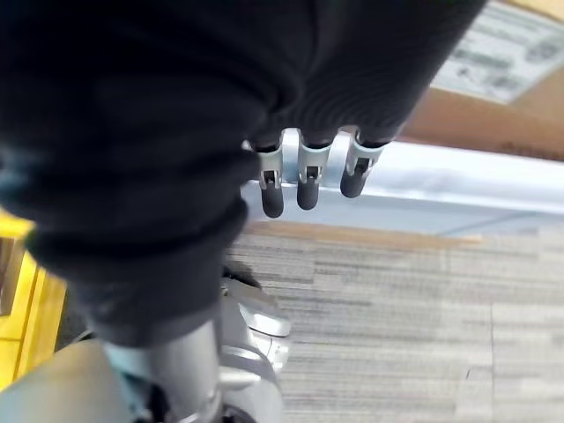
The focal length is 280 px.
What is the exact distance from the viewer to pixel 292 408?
60.5cm

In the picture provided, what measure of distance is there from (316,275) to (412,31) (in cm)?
62.1

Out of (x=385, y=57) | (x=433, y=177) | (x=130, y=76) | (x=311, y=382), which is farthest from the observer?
(x=311, y=382)

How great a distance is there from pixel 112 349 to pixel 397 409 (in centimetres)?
75.2

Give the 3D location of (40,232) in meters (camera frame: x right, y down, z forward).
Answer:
(-0.051, 0.002, 0.062)

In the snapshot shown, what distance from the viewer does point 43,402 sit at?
5.14 inches

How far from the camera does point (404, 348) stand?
0.66 meters

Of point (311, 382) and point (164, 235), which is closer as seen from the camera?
point (164, 235)

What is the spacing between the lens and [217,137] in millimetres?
63

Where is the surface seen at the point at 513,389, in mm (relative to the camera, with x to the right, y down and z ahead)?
(601, 403, 676)

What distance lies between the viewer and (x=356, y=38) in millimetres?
63

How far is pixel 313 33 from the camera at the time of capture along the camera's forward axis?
6.0 cm

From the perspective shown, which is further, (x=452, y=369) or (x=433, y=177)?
(x=452, y=369)

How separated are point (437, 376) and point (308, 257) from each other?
1.354ft

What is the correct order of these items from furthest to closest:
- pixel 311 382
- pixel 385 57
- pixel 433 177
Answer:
pixel 311 382 → pixel 433 177 → pixel 385 57

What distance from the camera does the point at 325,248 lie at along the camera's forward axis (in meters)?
0.67

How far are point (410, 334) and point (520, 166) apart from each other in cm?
58.4

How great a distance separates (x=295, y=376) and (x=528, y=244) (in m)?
0.67

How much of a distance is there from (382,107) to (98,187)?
84 mm

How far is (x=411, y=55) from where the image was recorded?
0.228 ft

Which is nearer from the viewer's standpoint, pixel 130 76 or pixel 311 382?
pixel 130 76

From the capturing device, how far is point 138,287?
2.70 inches

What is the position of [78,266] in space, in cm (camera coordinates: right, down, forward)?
(-4.2, 0.9, 6.2)
